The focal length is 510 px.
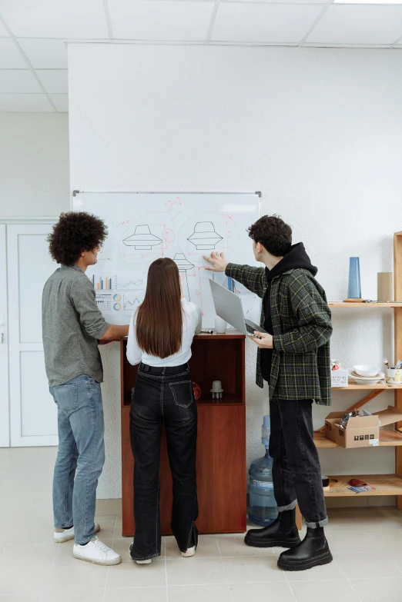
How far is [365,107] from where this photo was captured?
9.78 feet

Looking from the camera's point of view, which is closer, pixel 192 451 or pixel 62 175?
pixel 192 451

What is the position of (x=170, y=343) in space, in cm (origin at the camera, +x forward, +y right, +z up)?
(221, -13, -18)

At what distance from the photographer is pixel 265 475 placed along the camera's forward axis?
2812mm

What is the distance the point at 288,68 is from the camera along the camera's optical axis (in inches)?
115

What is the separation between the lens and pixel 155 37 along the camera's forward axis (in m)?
2.77

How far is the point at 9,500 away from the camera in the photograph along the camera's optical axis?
3139mm

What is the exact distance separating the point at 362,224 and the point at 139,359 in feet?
5.19

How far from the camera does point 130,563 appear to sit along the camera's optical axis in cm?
236

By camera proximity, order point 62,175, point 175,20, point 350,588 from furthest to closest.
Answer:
point 62,175, point 175,20, point 350,588

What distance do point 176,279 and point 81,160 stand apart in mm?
1074

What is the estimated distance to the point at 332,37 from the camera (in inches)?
110

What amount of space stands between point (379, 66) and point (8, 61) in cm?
220

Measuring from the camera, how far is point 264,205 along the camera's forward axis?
9.62ft

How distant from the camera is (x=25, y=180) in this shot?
408 cm

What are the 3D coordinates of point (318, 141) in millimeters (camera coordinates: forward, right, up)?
(2963, 682, 930)

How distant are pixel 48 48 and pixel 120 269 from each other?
52.1 inches

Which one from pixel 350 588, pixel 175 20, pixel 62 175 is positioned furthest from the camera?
pixel 62 175

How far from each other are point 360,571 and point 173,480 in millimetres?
921

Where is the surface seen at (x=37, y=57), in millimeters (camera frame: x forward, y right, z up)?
(3010, -965, 1439)

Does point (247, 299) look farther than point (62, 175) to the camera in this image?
No

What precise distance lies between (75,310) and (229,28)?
5.51ft

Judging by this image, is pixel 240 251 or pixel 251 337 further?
pixel 240 251
